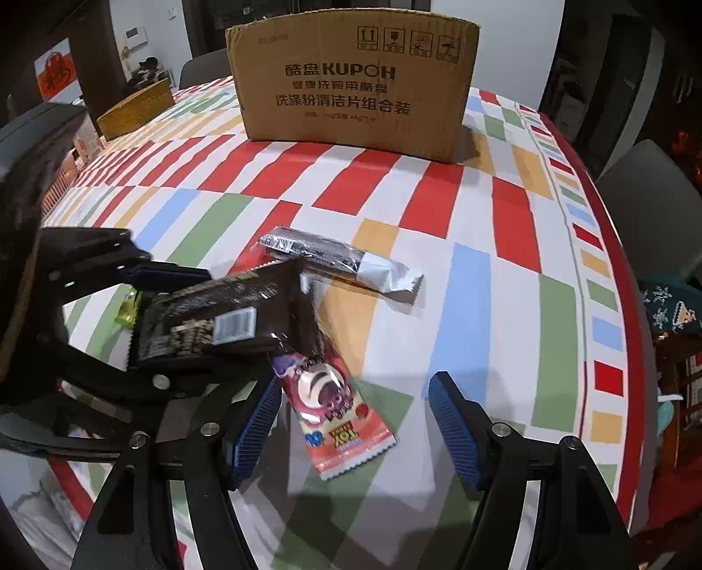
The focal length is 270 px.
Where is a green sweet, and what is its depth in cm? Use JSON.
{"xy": [130, 307], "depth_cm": 14.3}
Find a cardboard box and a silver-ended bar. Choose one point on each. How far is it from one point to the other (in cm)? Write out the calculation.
Cardboard box: pixel (351, 88), depth ≈ 18.5 cm
Silver-ended bar: pixel (338, 262), depth ≈ 15.4 cm
Offset in the image plane ≈ 16.7 cm
Depth offset = 18.5 - 15.4 = 3.1 cm
Distance = sqrt(offset in the image plane^2 + depth offset^2) = sqrt(16.7^2 + 3.1^2) = 17.0 cm
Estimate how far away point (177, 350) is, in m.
0.117
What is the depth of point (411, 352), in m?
0.141
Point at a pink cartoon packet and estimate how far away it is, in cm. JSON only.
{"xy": [333, 403], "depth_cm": 11.8}
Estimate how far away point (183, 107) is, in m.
0.421
